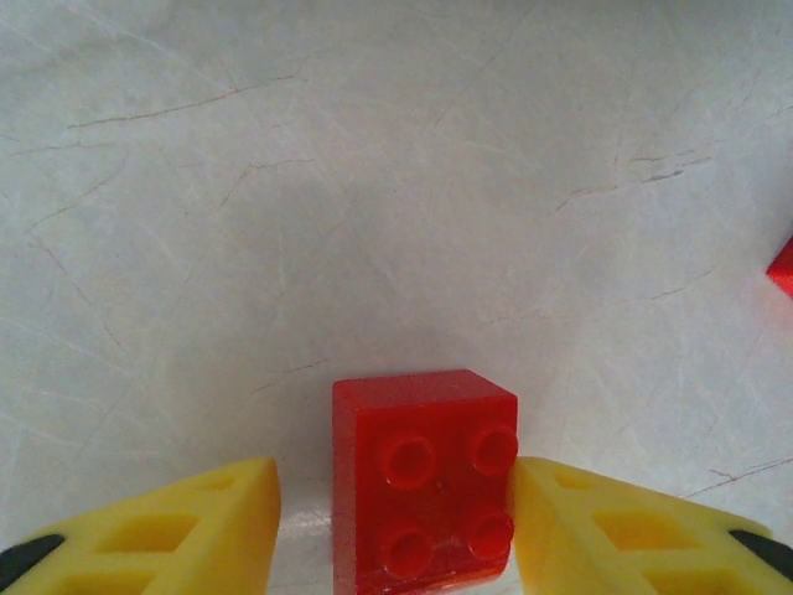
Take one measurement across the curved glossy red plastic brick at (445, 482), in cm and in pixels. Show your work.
Actual size ≈ 3.4 cm
Opposite edges: (333, 482), (507, 482)
Apparent size = 507 - 333 = 174 px
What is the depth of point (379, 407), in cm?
8.3
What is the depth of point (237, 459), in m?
0.102
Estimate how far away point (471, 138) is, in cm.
10.2
